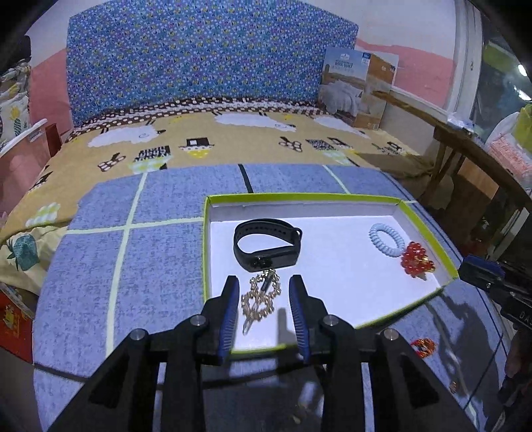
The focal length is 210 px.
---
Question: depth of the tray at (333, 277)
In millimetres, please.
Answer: 185 mm

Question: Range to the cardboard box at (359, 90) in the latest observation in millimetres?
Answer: 894 mm

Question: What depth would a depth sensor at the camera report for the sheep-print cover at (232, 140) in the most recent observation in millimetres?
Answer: 603 mm

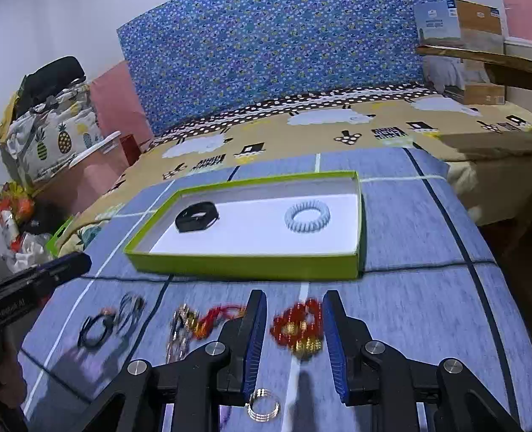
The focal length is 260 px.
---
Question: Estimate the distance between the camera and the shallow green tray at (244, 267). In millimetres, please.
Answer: 237 mm

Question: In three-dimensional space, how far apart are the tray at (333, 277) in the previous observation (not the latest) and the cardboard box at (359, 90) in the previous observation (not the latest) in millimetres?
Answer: 1214 mm

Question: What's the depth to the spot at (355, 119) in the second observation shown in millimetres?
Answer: 852 mm

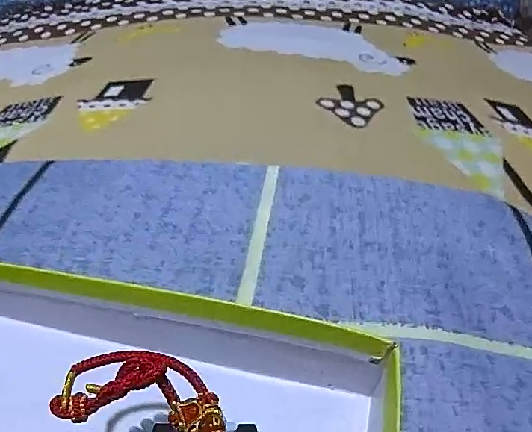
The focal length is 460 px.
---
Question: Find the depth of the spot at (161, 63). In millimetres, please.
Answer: 685 mm

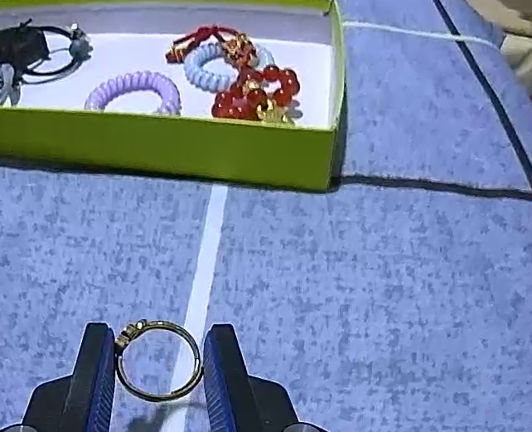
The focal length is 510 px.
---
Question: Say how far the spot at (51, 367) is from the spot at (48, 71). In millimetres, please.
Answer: 211 mm

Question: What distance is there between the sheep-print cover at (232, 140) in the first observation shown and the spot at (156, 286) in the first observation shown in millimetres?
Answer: 556 mm

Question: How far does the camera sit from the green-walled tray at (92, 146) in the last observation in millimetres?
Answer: 220 mm

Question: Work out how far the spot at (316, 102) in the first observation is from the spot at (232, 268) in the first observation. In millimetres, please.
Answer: 1496 mm

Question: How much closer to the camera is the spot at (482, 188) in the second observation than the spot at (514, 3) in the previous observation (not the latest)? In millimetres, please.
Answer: 629 mm

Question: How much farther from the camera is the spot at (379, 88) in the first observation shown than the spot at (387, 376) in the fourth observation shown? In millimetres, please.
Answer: 733 mm

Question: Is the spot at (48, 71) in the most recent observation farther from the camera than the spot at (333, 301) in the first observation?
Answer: yes

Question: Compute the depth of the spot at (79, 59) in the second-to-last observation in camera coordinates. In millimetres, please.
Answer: 737 mm

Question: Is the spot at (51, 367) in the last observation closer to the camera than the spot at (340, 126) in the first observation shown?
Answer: yes

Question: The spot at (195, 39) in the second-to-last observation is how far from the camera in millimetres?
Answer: 788 mm

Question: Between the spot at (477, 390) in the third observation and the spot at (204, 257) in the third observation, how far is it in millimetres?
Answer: 138 mm

